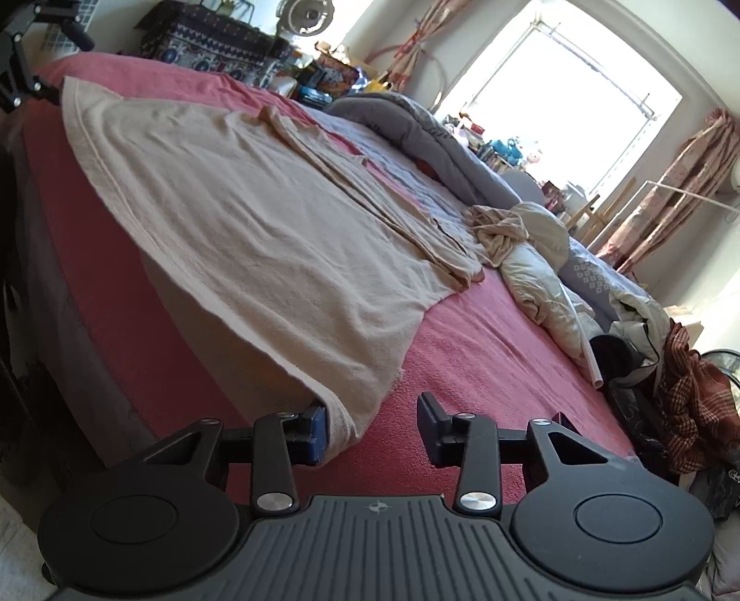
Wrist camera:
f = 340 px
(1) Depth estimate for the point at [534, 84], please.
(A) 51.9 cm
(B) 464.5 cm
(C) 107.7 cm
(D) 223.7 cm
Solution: (D)
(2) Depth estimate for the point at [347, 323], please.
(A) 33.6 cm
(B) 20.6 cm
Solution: (B)
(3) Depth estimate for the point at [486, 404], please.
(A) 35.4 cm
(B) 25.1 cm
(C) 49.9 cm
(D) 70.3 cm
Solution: (B)
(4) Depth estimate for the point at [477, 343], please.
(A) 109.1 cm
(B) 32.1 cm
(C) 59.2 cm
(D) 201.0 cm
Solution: (B)
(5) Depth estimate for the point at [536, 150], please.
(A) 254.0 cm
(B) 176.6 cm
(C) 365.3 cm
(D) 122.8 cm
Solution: (A)
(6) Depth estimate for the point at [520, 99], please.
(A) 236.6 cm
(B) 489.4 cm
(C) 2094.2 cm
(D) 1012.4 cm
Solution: (A)
